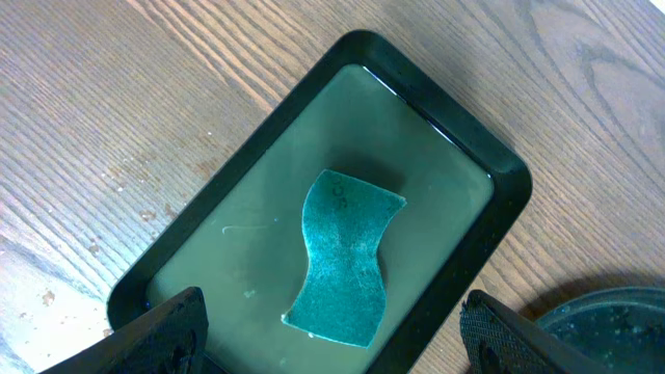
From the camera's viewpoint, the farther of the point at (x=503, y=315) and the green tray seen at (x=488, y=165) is the green tray seen at (x=488, y=165).
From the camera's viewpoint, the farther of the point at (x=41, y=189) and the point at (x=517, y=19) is the point at (x=517, y=19).
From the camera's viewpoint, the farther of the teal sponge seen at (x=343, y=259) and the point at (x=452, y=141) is the point at (x=452, y=141).
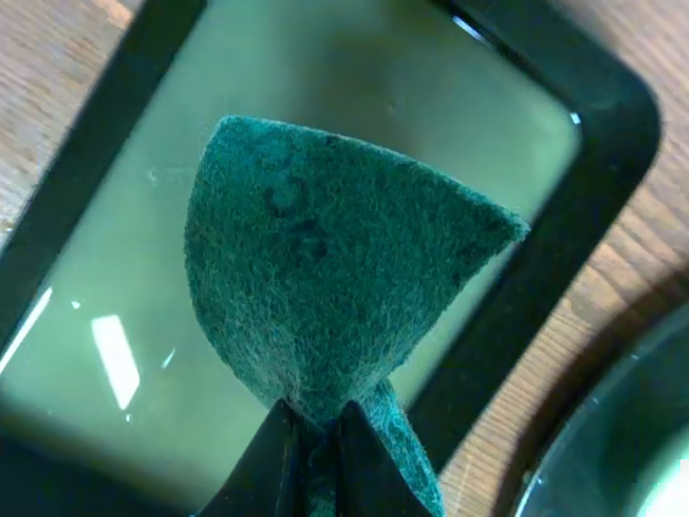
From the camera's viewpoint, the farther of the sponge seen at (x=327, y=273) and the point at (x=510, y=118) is the point at (x=510, y=118).
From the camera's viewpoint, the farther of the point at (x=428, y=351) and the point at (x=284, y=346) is the point at (x=428, y=351).
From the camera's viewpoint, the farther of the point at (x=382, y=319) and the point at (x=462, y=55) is the point at (x=462, y=55).
